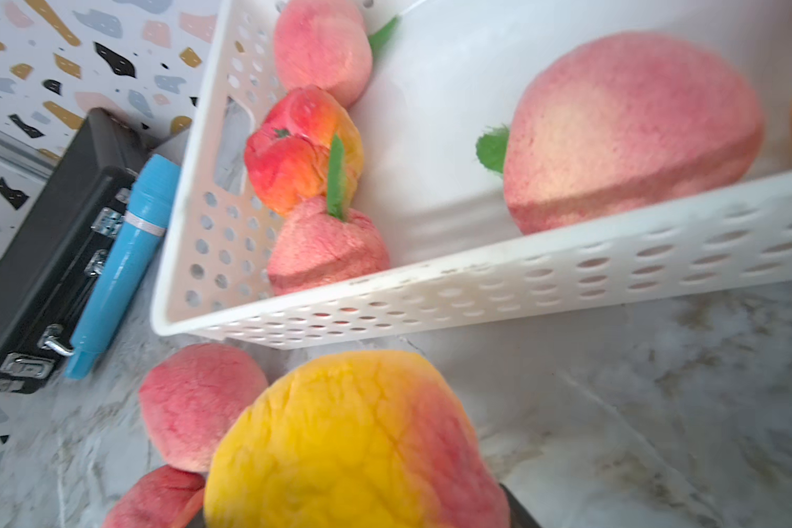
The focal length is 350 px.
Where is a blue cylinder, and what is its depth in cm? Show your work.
Pixel: (151, 200)
Edges: (80, 378), (168, 161)
Size in pixels = √((168 - 80)² + (378 - 161)²) = 234 px
True size ≈ 22.9 cm
Distance from the camera = focal length · true size / size in pixels = 350 · 22.9 / 234 = 34.3 cm
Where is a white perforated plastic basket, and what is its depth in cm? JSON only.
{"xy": [511, 283], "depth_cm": 11.9}
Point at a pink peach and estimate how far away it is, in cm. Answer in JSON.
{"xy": [640, 119], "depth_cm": 9.6}
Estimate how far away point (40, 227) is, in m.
0.42
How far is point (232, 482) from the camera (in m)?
0.07
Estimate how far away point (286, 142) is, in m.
0.19
